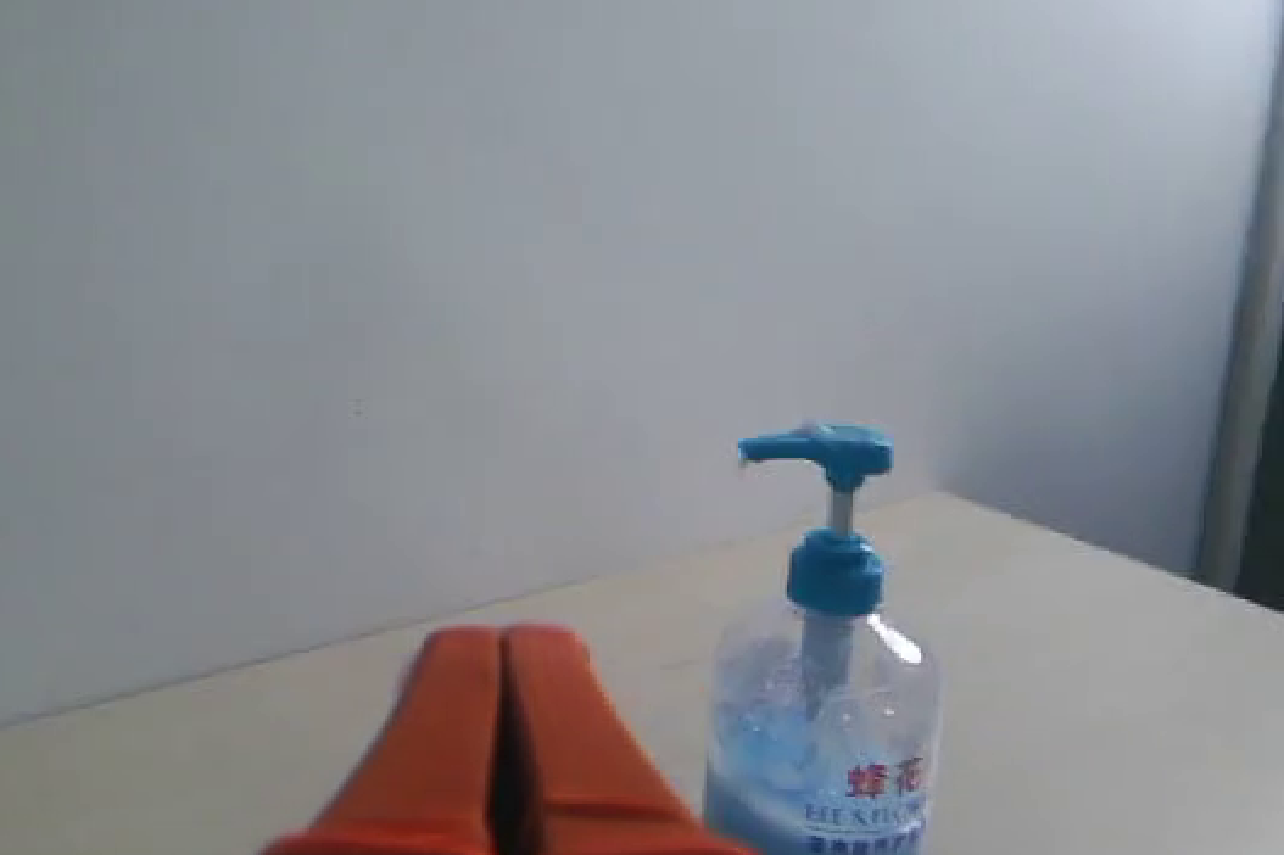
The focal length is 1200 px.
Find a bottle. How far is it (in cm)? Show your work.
Location: (824, 763)
Opposite edges: (715, 687), (936, 709)
Apparent size = sqrt((936 - 715)^2 + (709 - 687)^2) = 222 px
Physical size ≈ 8.2 cm
Depth = focal length * physical size / apparent size = 1200 * 8.2 / 222 = 44.3 cm
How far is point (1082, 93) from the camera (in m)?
1.16
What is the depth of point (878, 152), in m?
1.01
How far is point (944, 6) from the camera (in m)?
1.02
